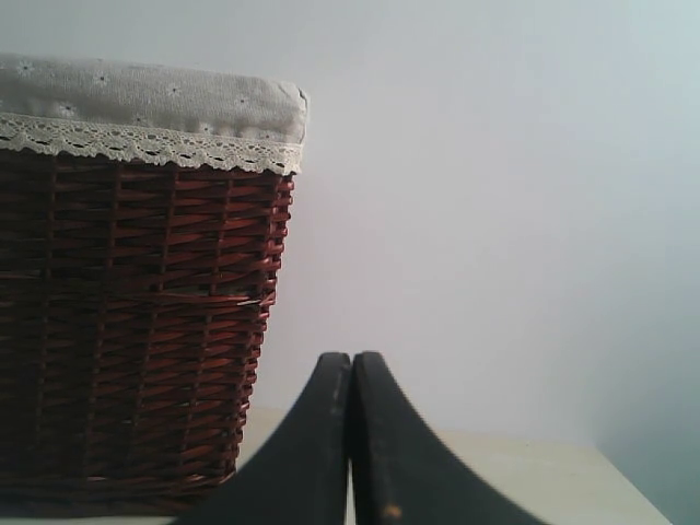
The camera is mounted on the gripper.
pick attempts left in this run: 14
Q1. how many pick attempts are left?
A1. 14 attempts

Q2. What's the depth of pixel 618,138 in this frame in millimetres? Roughly is fine. Return JSON.
A2. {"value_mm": 646}

Q3. Which is farther from the spot the photo was taken from, pixel 452,94 or the basket at 121,306? Return JSON.
A3. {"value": "pixel 452,94"}

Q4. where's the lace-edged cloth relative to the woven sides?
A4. The lace-edged cloth is folded over the top of the woven sides.

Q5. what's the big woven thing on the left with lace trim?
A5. a wicker basket

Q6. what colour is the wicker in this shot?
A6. The wicker is dark reddish-brown.

Q7. Where along the depth axis is pixel 643,501, counting from the camera in millimetres? Roughly is fine. Return JSON.
A7. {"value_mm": 625}

Q8. Identify whichever of pixel 130,276 and pixel 32,23 lies farther from the camera. Return JSON.
A8. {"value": "pixel 32,23"}

